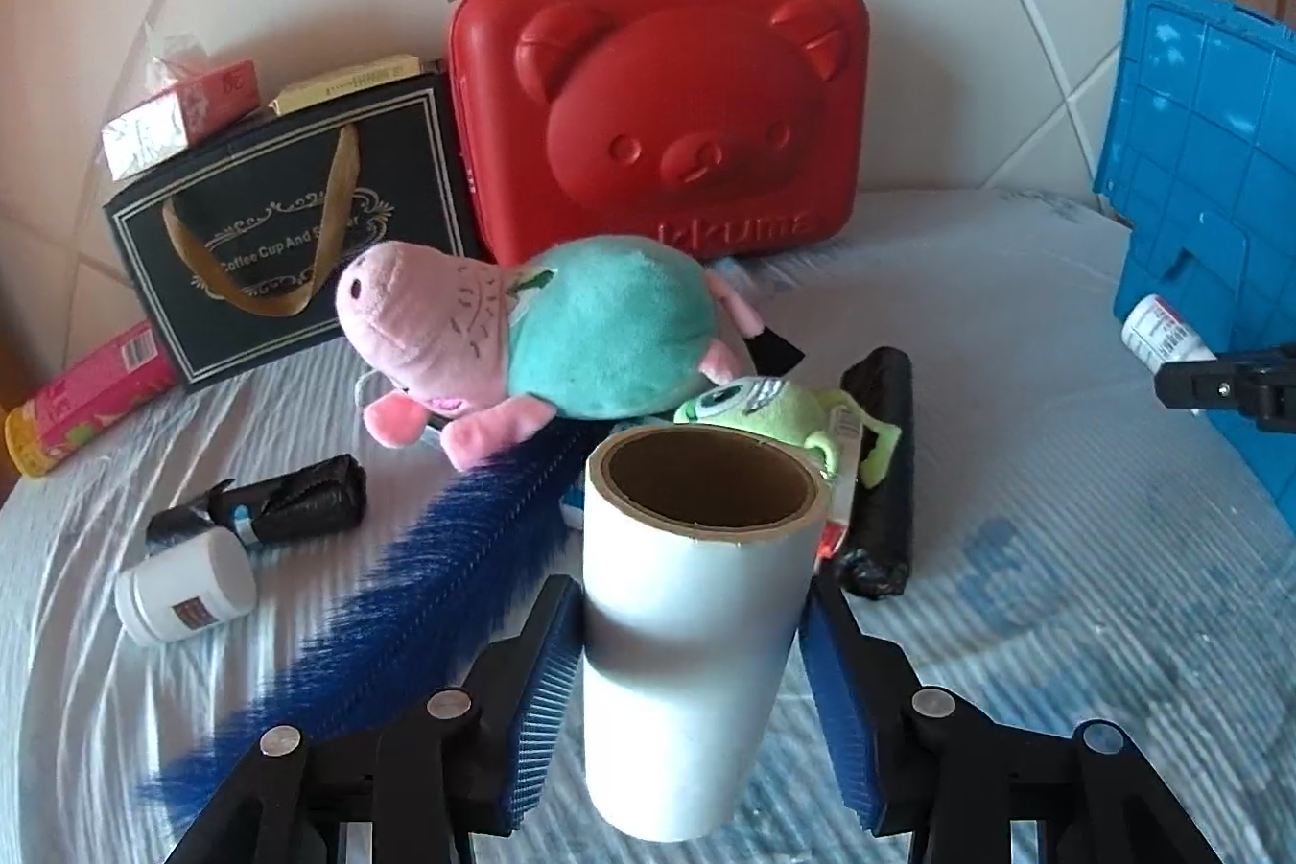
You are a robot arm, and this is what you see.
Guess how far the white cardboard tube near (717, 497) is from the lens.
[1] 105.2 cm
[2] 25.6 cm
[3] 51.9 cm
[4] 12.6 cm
4
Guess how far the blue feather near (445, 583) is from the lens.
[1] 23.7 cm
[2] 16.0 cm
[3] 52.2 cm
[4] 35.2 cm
1
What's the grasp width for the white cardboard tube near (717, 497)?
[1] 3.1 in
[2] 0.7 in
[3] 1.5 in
3
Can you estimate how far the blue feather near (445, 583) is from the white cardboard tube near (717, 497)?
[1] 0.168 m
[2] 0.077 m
1
